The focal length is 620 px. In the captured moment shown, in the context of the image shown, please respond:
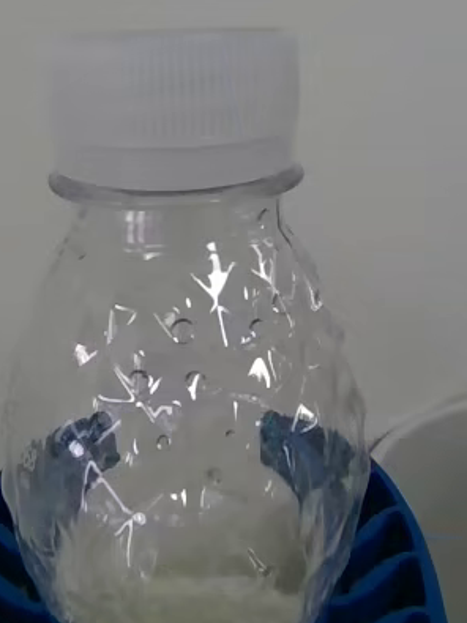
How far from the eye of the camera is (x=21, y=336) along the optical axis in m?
0.20

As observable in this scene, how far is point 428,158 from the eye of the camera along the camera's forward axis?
28.6cm

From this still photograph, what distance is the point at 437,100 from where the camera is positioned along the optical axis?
0.28m

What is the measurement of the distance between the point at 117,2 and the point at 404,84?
0.14 meters

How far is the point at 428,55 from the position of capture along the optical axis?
26.7 centimetres

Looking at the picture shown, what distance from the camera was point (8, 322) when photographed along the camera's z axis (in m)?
0.19

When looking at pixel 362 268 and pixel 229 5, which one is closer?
pixel 229 5

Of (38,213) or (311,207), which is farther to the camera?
(311,207)

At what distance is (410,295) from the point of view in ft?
1.01

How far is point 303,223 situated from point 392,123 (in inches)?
2.45

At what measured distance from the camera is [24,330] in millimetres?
196

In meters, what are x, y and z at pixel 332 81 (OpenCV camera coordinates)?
(0.040, -0.092, 0.241)

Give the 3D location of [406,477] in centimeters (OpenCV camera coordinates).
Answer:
(8.7, 8.3, 33.1)

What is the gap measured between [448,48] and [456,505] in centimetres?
23.9

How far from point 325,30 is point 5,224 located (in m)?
0.14

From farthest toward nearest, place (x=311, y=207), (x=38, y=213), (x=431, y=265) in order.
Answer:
(x=431, y=265) → (x=311, y=207) → (x=38, y=213)

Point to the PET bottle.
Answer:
(177, 377)

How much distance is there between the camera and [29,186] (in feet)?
0.61
